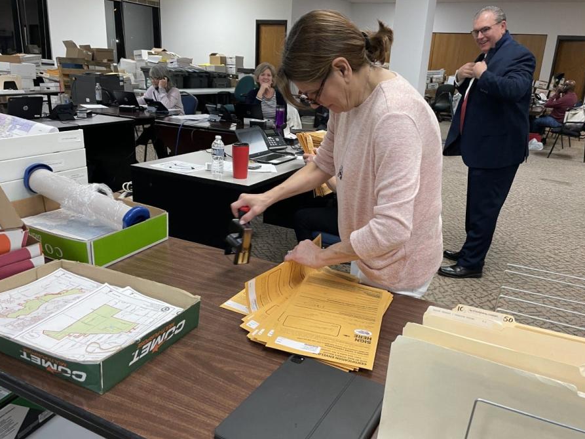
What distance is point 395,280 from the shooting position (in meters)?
1.24

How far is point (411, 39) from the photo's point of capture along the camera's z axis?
5.50 metres

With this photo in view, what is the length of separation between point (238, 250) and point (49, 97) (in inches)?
163

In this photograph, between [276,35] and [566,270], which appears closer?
[566,270]

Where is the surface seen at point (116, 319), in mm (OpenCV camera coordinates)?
(-378, 214, 979)

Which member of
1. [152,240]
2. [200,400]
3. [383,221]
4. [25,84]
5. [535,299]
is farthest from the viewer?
[25,84]

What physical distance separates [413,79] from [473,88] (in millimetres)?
2869

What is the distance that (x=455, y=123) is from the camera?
310 cm

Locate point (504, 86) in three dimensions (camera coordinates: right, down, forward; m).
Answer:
(1.24, -0.78, 2.63)

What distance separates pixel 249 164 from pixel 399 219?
1.91 metres

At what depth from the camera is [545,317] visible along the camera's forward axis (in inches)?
105

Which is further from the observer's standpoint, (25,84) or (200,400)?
(25,84)

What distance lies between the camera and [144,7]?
11734 millimetres

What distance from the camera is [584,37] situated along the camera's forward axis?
11.1 m

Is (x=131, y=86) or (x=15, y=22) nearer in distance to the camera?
(x=131, y=86)

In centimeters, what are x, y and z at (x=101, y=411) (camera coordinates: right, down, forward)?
(-32, 32, 77)

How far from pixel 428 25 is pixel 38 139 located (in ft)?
17.2

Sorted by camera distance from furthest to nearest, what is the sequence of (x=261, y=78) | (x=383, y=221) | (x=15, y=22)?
(x=15, y=22) → (x=261, y=78) → (x=383, y=221)

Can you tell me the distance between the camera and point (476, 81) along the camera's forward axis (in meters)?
2.85

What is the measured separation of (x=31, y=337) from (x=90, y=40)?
10.7 metres

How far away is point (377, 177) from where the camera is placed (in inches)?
42.1

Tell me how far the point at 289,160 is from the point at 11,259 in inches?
80.8

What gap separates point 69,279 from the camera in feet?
3.73
